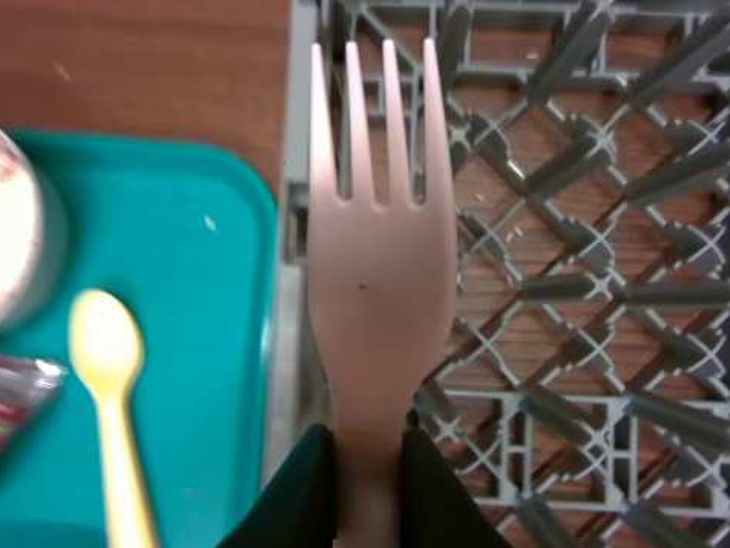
Please tell me the depth of the spot at pixel 126,289 as seen from the camera.
[1] 56 cm
[2] 27 cm
[2]

Could you work out the distance between the spot at pixel 72,370 and the spot at pixel 629,36?
[1] 9 cm
[2] 35 cm
[3] 22 cm
[4] 14 cm
[2]

Distance from the spot at pixel 9,419 to the spot at pixel 118,103?
[1] 17 cm
[2] 8 cm
[1]

In this picture, how far from the camera is the spot at pixel 118,103?
[1] 18 cm
[2] 11 cm
[3] 7 cm
[4] 28 cm
[4]

Find the depth of the spot at pixel 92,207.
[1] 27 cm
[2] 55 cm
[3] 13 cm
[4] 110 cm
[1]

How far from the camera would you say the spot at pixel 72,370 is?
[1] 13 cm
[2] 26 cm
[3] 6 cm
[2]

